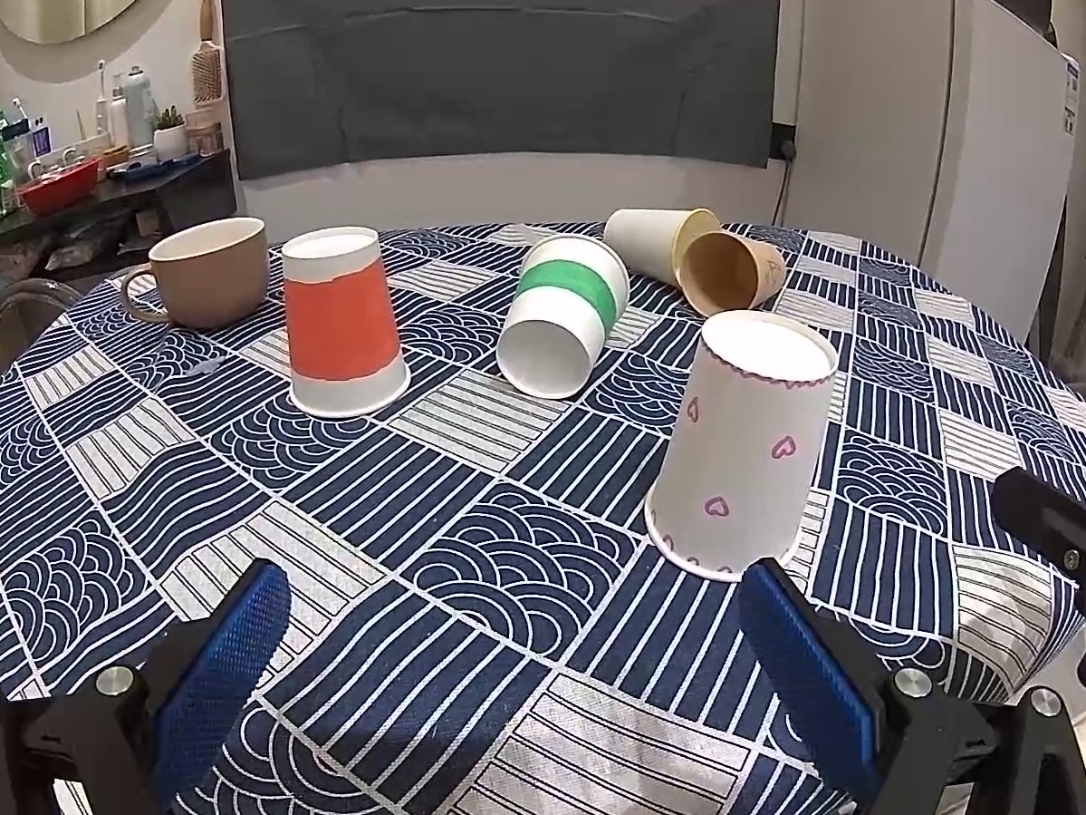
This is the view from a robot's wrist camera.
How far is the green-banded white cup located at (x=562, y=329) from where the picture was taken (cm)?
28.5 cm from the camera.
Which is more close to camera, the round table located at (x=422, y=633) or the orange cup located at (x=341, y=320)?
The round table is closest.
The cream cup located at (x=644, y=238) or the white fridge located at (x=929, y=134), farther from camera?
The white fridge is further.
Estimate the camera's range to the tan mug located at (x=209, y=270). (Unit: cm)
It's about 35.6 cm away.
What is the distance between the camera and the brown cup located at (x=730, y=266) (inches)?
16.3 in, roughly.
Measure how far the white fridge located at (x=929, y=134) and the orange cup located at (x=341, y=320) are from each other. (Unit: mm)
My estimate is 1003 mm.
